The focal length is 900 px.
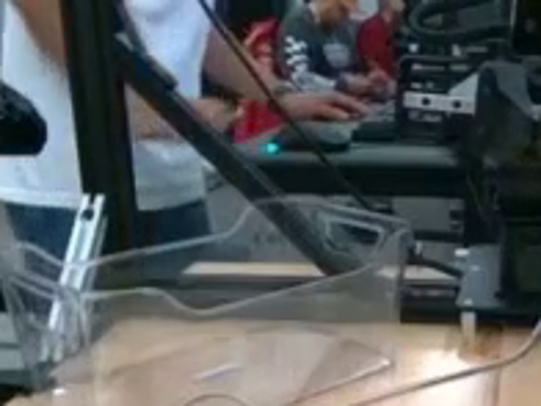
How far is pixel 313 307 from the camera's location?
645mm

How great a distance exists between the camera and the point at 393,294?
2.224 feet

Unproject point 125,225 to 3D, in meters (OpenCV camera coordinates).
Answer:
(-0.118, 0.021, 0.808)

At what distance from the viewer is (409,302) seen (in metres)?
0.77

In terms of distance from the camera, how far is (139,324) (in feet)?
1.94

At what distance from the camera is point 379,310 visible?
67.5 cm

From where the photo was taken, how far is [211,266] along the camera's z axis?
30.80 inches

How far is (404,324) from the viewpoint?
0.76 meters

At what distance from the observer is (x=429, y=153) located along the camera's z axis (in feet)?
4.25

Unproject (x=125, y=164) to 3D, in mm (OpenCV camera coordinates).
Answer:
(-116, -30, 803)

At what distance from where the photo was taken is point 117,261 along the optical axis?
2.465 feet

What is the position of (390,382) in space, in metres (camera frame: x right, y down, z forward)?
(0.086, 0.129, 0.633)
